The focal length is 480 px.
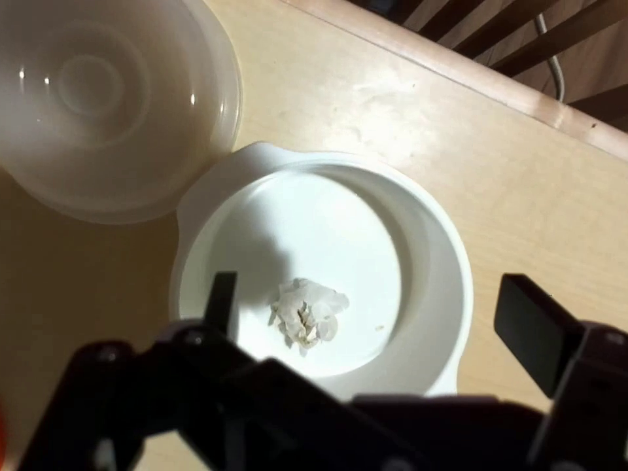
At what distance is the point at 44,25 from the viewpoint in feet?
1.023

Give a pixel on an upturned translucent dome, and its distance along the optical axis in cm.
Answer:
(103, 110), 32.6 cm

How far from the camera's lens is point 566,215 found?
43.5 centimetres

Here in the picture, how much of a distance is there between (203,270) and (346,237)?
0.407 feet

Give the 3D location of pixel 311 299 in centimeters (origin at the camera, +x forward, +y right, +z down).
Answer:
(40.7, -0.2, 5.5)

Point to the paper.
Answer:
[309, 311]

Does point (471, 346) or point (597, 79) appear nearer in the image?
point (471, 346)

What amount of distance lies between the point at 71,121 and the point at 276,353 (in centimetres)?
24.6

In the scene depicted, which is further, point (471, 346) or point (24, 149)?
point (471, 346)

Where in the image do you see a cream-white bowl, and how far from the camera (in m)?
(430, 353), 0.377 m

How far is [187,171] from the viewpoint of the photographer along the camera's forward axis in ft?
1.143

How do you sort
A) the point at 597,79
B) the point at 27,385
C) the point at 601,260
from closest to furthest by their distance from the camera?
the point at 27,385, the point at 601,260, the point at 597,79

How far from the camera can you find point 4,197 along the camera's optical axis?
14.44 inches

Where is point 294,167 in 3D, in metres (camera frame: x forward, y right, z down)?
(0.317, -0.014, -0.045)

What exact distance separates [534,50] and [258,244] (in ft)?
1.139

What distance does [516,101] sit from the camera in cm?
41.5

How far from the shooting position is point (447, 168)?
0.416m

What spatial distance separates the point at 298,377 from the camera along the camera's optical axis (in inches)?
3.68

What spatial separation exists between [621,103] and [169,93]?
44.5 centimetres

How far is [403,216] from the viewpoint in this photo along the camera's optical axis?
15.66 inches
